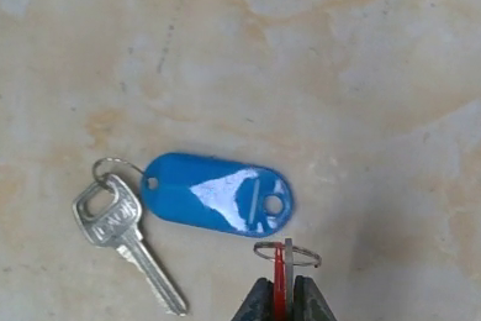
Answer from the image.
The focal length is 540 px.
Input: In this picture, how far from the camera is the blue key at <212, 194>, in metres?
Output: about 0.166 metres
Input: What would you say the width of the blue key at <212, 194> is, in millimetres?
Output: about 21 millimetres
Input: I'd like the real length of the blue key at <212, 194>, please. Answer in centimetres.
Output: about 5.0 centimetres
